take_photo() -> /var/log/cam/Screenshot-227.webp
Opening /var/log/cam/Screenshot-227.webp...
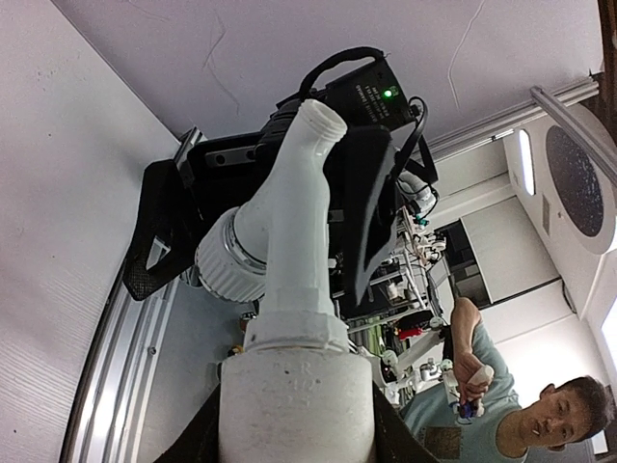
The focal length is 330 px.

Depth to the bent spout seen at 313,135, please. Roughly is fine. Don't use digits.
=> Four inches
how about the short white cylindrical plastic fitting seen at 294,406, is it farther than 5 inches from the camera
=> No
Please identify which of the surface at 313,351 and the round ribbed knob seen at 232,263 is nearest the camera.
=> The surface at 313,351
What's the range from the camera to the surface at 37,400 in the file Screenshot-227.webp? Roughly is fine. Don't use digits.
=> Ten inches
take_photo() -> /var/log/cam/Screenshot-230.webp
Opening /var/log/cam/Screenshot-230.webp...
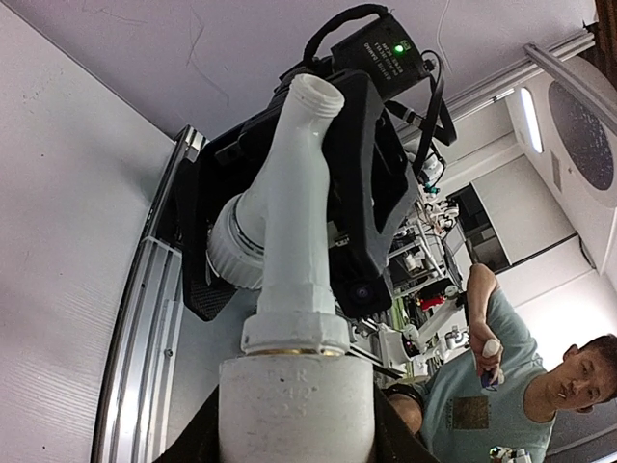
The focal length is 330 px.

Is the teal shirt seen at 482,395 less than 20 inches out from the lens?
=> No
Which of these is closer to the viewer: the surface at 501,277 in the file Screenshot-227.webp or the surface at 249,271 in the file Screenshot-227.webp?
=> The surface at 249,271 in the file Screenshot-227.webp
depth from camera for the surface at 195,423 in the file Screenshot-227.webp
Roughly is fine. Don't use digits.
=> Three inches
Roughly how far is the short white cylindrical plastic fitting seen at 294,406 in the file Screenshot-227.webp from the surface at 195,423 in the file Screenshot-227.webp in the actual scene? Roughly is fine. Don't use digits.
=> One inch
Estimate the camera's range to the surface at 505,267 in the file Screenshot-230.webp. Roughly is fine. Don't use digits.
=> One hundred seventy-three inches
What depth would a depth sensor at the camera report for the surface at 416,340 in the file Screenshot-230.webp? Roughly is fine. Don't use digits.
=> Thirty-seven inches
